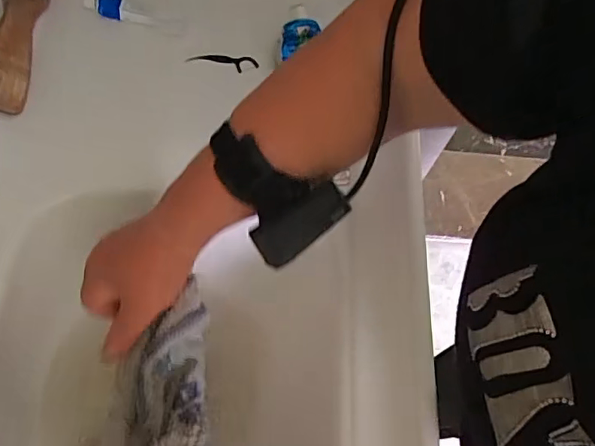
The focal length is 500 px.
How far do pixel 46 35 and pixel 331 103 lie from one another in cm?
34.6

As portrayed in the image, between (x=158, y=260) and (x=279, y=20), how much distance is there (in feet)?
0.956

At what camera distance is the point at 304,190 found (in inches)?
13.64

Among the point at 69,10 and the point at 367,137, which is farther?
the point at 69,10

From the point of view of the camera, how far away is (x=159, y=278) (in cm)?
37.3

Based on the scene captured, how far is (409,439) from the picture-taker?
493 mm

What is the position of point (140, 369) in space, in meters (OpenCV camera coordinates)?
(-0.121, 0.113, 0.375)

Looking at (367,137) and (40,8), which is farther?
(40,8)

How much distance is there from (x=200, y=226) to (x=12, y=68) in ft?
0.857

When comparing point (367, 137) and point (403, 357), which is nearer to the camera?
point (367, 137)

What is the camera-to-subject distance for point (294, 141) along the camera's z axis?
0.330 metres

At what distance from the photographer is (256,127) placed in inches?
13.21

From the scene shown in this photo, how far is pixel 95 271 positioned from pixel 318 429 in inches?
10.61

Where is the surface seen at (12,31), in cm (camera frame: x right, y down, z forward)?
(-26.5, -17.7, 45.9)

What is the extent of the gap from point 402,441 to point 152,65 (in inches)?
17.76

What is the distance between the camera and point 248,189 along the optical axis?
34.3 centimetres

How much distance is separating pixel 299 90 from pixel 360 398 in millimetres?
325

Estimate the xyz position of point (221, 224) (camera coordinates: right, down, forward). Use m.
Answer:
(-0.056, 0.002, 0.365)

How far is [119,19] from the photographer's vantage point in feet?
1.682

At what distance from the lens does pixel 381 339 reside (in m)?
0.521

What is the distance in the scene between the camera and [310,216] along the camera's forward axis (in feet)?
1.162
